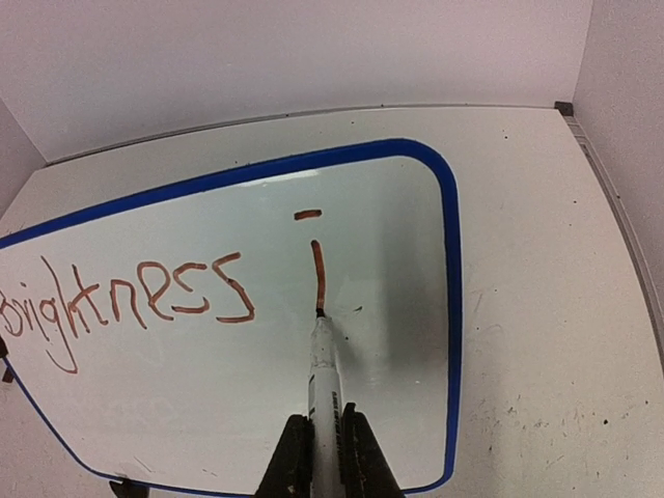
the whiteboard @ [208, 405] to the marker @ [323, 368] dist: 9.6 centimeters.
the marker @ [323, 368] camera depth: 11.1 centimeters.
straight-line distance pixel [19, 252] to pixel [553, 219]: 43.8 centimeters.
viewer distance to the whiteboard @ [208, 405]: 17.0 centimeters.
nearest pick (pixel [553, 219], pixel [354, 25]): Pixel [553, 219].
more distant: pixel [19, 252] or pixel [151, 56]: Pixel [151, 56].
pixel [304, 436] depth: 7.8 centimeters.
